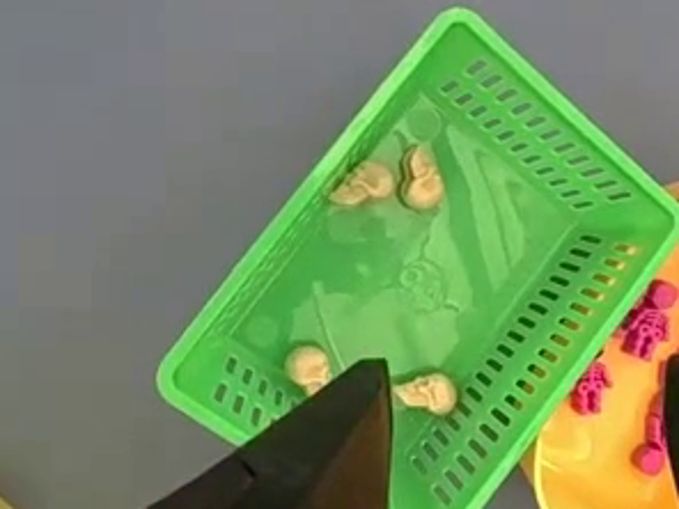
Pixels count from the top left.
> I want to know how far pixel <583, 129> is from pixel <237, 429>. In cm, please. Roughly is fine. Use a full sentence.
The distance separating pixel <583, 129> and pixel <237, 429> is roughly 14 cm.
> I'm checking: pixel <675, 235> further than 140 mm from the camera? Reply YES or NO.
YES.
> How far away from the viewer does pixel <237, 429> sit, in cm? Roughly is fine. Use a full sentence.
Measured from the camera, pixel <237, 429> is 23 cm away.
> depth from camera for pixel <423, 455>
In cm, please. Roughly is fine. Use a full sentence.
Relative to the camera, pixel <423, 455> sits at a depth of 29 cm.
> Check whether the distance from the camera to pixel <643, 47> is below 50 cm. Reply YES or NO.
YES.
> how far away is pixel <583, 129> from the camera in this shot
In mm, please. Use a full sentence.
Relative to the camera, pixel <583, 129> sits at a depth of 238 mm.
